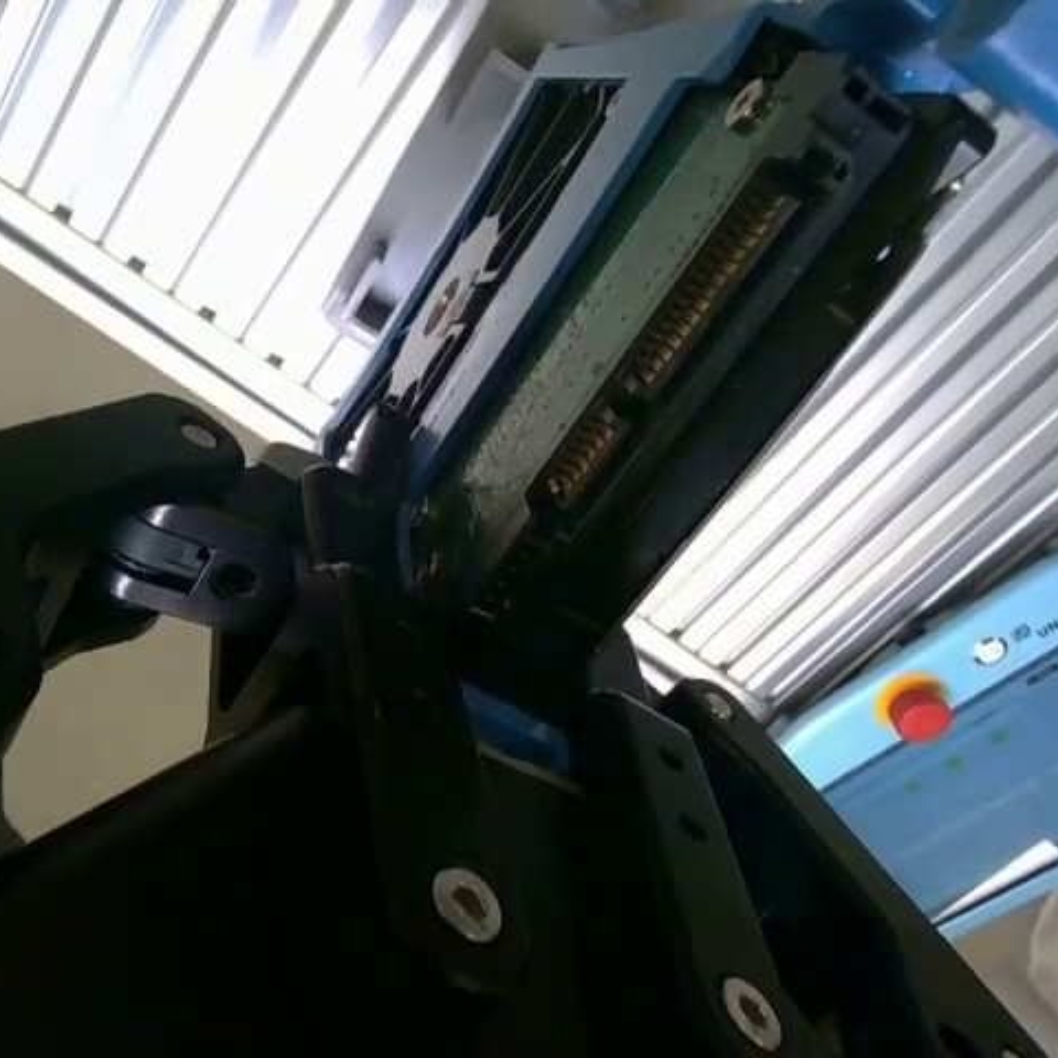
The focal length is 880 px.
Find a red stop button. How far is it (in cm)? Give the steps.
Position in the image: (922, 715)
Endpoints: (896, 730), (943, 699)
Size in pixels = sqrt((943 - 896)^2 + (730 - 699)^2) = 56 px
True size: about 3.0 cm
Distance = focal length * true size / size in pixels = 880 * 3.0 / 56 = 47.1 cm
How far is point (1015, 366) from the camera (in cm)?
43.1
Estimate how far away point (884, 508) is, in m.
0.47
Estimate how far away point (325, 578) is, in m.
0.10
